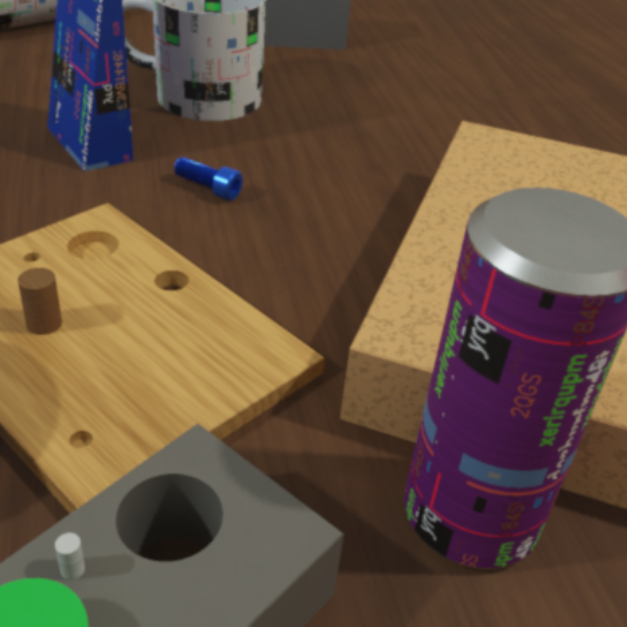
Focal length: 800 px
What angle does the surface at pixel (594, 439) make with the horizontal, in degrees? 90 deg
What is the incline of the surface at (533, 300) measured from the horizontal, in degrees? 90 deg
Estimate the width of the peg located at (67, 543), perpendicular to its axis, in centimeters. 0.7 cm
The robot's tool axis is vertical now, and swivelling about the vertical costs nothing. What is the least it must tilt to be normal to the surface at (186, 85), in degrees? 89 deg
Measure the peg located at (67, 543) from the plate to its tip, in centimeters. 1.3 cm
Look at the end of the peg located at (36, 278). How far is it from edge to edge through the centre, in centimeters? 1.6 cm
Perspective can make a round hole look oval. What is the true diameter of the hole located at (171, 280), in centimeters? 1.7 cm
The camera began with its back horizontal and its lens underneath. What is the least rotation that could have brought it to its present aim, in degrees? 51 deg
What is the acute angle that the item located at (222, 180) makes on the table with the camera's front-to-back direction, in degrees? 64 deg
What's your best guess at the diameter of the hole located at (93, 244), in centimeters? 2.7 cm
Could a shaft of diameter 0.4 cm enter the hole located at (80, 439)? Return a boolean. true
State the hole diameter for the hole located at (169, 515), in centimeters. 3.4 cm
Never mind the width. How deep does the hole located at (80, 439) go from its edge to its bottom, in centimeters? 0.5 cm
